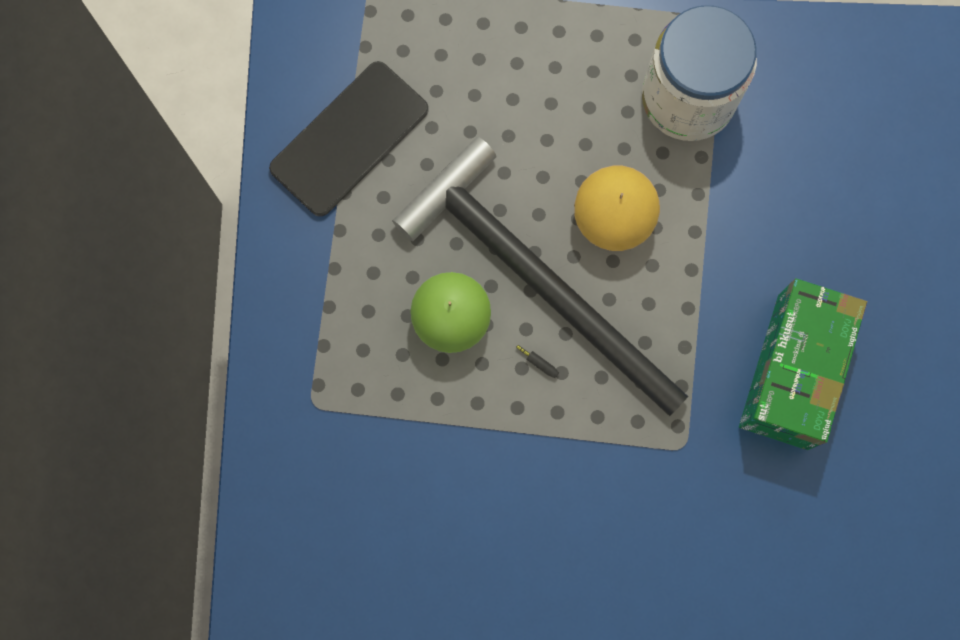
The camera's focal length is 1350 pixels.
If I'm looking through this camera, how far away is the hammer at (530, 269)? Don't use digits.
=> One hundred twenty centimetres
If I'm looking through this camera, how far away is the jar at (699, 72)? Don't use digits.
=> One hundred fourteen centimetres
If I'm looking through this camera, how far away is the phone at (349, 138)? Don't use digits.
=> One hundred twenty-five centimetres
If I'm looking through this camera, how far away is the plug at (540, 362)? Don't use digits.
=> One hundred twenty centimetres
If I'm looking through this camera, how far away is the spot at pixel (662, 458)? Don't use digits.
=> One hundred twenty centimetres
If I'm looking through this camera, how far away is the spot at pixel (754, 415)? Don't use digits.
=> One hundred fourteen centimetres
Depth to the spot at pixel (627, 345), please. Don't use digits.
=> One hundred nineteen centimetres
Find the depth of the spot at pixel (765, 352). Don't use digits.
=> One hundred nineteen centimetres
